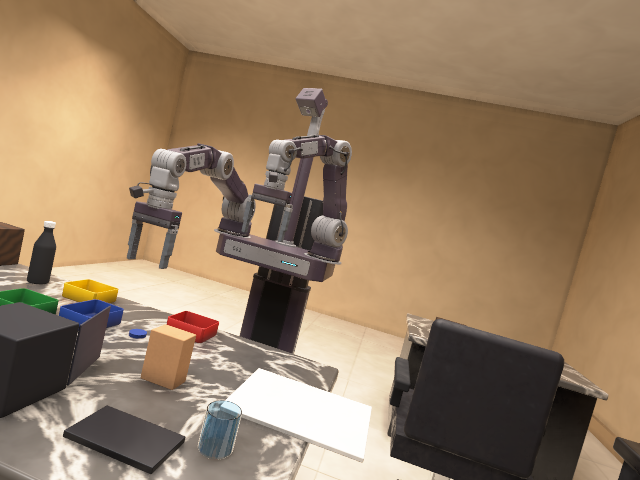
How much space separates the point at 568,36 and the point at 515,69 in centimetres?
68.8

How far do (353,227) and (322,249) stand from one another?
343.0cm

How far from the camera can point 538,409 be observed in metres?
1.263

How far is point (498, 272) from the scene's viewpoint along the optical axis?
449.0cm

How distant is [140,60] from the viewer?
4464 millimetres

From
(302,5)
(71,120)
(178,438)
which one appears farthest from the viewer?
(71,120)

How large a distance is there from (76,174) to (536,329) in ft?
17.683

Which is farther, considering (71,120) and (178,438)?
(71,120)

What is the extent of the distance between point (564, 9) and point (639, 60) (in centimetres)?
90.6

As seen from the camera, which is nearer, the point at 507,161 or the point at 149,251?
the point at 507,161

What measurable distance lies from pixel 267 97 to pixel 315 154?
164.58 inches

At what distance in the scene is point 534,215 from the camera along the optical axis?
173.41 inches

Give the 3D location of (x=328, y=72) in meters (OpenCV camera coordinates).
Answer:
(0.107, -2.117, 4.802)

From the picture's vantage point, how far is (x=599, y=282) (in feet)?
12.371

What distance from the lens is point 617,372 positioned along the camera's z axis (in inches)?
124.19

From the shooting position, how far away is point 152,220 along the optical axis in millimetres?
981

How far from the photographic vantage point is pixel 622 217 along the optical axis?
12.044 feet

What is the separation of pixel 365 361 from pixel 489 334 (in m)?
2.411

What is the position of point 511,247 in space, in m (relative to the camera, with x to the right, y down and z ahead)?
(2.247, 0.088, 4.458)

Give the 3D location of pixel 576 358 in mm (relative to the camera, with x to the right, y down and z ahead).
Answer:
(2580, 1192, 3822)

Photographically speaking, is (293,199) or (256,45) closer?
(293,199)

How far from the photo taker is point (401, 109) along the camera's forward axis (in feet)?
15.396

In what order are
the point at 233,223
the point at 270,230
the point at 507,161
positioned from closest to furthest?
the point at 233,223
the point at 270,230
the point at 507,161
